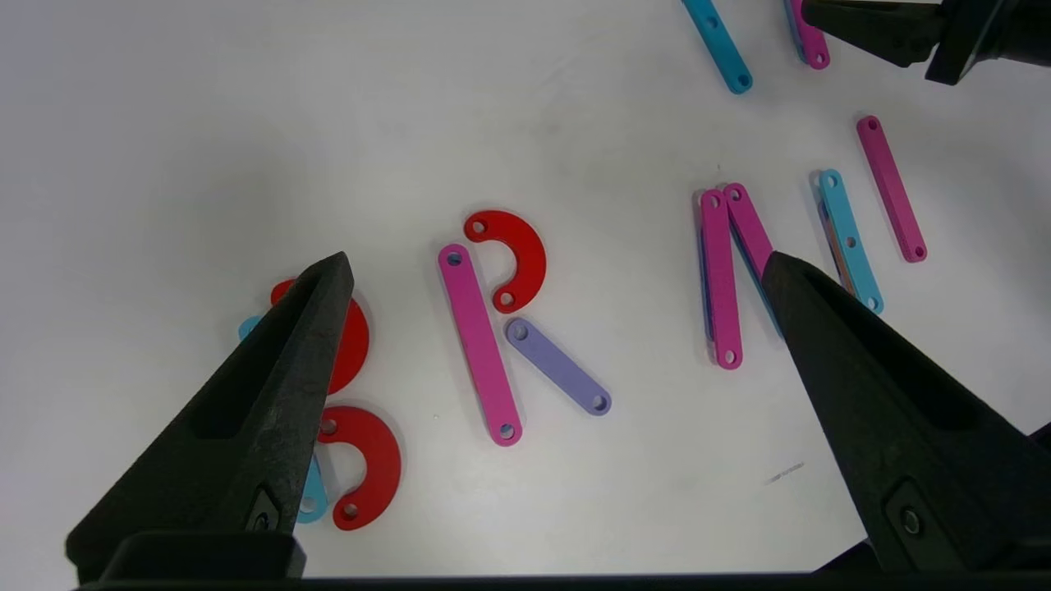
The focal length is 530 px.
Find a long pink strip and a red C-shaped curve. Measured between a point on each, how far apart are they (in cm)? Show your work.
Long pink strip: pixel (720, 288), depth ≈ 37.7 cm
Red C-shaped curve: pixel (494, 224), depth ≈ 34.9 cm
Gap across the image ≈ 16.5 cm
Depth gap = 37.7 − 34.9 = 2.8 cm
Distance = √(gap across the image² + depth gap²) = √(16.5² + 2.8²) = 16.7 cm
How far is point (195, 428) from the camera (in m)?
0.078
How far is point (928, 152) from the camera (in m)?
0.455
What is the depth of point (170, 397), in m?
0.297
